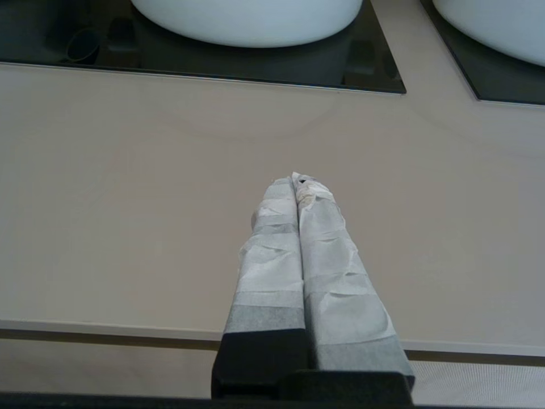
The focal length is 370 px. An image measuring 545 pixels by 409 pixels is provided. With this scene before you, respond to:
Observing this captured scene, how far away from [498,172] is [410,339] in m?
0.194

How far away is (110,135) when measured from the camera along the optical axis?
12.77 inches

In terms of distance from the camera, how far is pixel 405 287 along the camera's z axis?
25.6 cm

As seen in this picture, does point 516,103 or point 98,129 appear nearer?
point 98,129

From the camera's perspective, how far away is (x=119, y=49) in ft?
1.329

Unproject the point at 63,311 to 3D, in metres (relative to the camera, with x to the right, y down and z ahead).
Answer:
(-0.132, 0.067, 0.225)

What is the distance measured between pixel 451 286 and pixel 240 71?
11.56 inches

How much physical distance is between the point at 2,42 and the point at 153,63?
17.3 centimetres

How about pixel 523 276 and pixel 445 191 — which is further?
pixel 445 191

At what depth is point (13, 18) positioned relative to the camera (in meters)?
0.430

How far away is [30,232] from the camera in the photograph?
0.848 ft

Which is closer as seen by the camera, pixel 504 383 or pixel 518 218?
pixel 504 383

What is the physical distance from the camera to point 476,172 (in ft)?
1.092

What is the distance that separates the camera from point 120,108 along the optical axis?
0.348m

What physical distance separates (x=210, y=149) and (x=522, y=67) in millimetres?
398

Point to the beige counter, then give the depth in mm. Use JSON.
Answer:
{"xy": [70, 199], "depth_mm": 278}

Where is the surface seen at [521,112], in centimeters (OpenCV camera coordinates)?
(27.0, -10.0, 39.6)

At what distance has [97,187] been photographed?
0.945 feet
